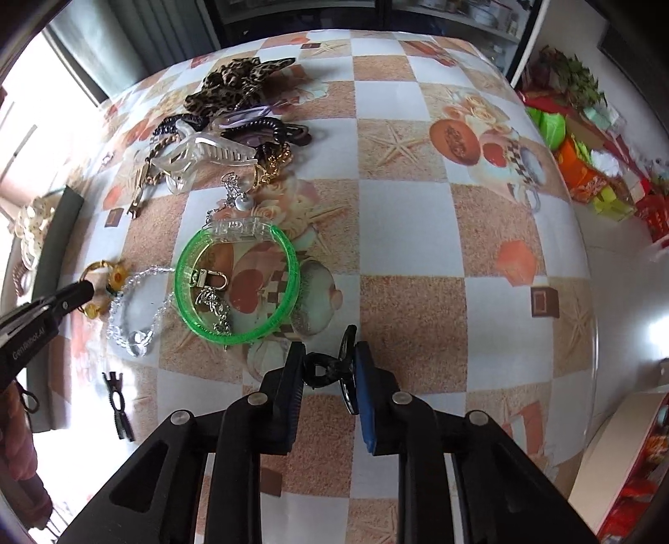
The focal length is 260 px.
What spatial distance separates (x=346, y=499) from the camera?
11.1 cm

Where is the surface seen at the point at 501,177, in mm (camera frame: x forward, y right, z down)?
(146, 128, -79)

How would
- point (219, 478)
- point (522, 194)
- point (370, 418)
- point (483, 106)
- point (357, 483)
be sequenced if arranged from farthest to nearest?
point (483, 106), point (522, 194), point (357, 483), point (370, 418), point (219, 478)

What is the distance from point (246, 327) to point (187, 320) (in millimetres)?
35

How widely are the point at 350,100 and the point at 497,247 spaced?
0.171 m

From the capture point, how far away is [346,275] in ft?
0.474

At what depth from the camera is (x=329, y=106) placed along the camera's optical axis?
0.183 metres

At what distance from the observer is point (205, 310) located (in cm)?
14.1

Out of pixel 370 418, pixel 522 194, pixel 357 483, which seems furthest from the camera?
pixel 522 194

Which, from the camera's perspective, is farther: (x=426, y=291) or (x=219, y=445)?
(x=426, y=291)

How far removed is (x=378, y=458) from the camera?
0.117m

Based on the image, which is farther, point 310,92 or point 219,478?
point 310,92

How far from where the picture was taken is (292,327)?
14.0 cm

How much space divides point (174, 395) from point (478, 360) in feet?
0.609

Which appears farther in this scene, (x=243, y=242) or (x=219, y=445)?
(x=243, y=242)

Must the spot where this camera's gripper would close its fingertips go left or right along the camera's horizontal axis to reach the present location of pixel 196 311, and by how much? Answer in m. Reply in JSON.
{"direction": "left", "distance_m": 0.080}

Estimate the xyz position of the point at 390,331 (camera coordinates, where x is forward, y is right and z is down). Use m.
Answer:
(0.134, 0.034, 0.025)

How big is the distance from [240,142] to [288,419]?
19.7 centimetres

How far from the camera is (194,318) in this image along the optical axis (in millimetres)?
132

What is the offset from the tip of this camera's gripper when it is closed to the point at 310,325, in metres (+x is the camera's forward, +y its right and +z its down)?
(0.010, -0.011, -0.015)

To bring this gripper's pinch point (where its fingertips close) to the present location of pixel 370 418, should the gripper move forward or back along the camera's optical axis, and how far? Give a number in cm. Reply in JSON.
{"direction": "back", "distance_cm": 6.2}

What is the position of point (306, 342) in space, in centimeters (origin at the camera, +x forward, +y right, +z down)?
(13.7, -1.1, 3.1)

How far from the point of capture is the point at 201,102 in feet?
0.477

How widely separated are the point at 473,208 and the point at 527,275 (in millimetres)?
57

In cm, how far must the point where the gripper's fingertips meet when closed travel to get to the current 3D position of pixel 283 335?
2.9

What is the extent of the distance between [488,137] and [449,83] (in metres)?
0.087

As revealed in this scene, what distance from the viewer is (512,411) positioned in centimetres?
11.0
